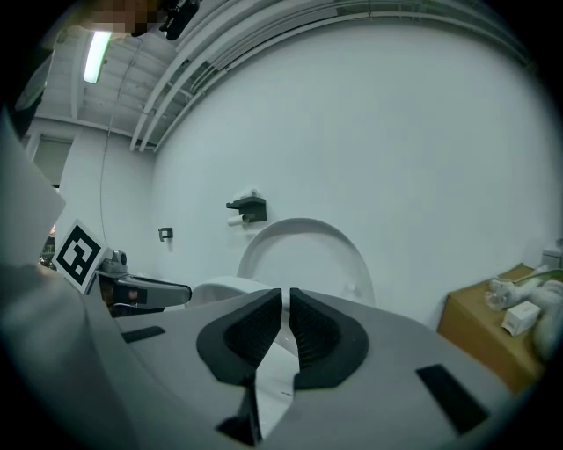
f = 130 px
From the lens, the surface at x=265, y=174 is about 24 inches away.
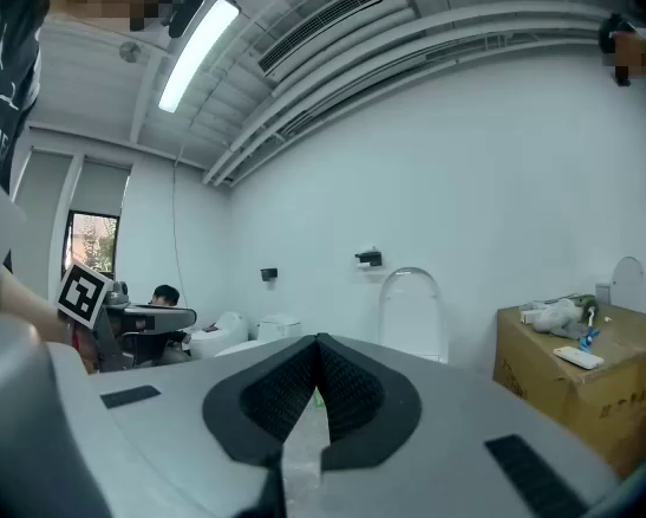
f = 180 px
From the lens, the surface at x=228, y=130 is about 71 inches away.
